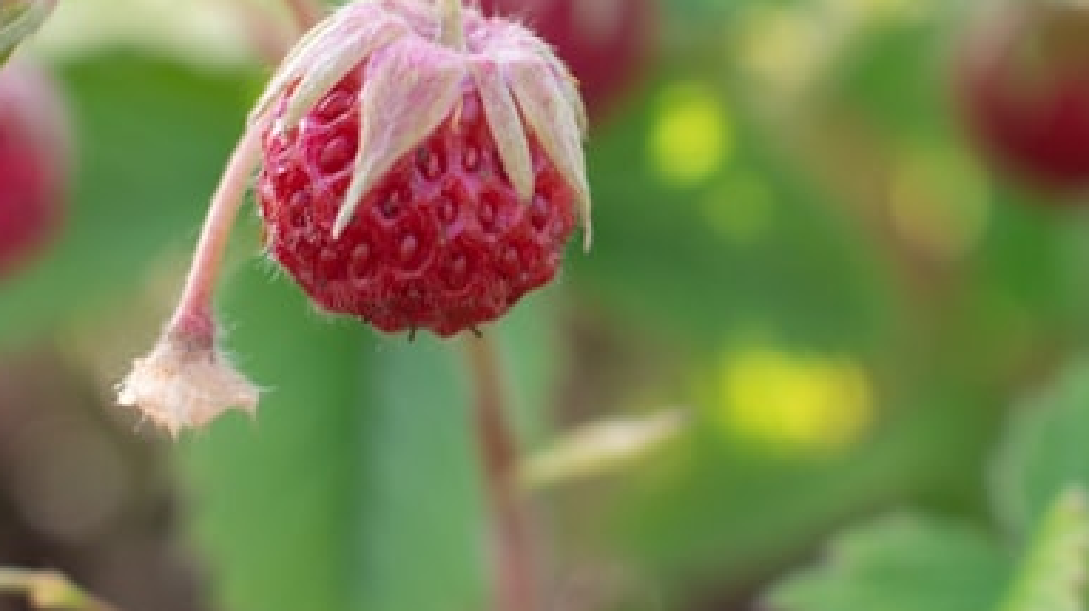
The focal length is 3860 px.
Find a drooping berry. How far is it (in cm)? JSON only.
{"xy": [419, 166], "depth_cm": 14.8}
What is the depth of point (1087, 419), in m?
0.195
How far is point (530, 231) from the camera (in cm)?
14.9
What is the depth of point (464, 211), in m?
0.148
